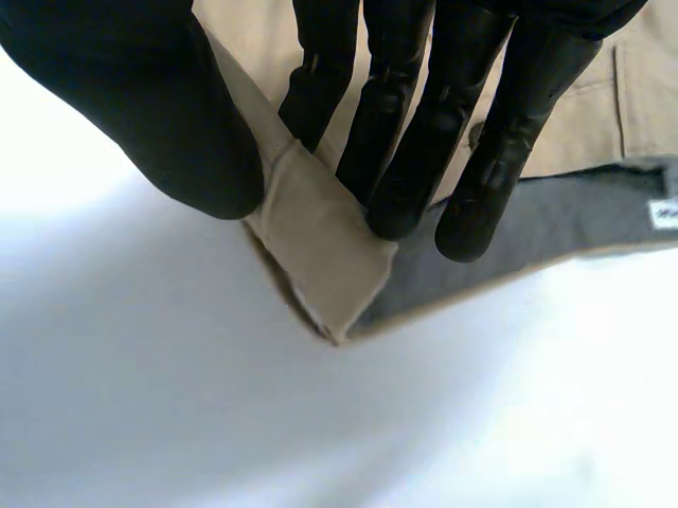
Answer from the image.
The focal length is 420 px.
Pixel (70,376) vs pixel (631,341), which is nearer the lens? pixel (70,376)
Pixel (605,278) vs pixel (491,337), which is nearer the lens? pixel (491,337)
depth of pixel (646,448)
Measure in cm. 19.6
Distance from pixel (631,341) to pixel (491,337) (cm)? 8.7
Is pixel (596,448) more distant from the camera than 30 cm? no
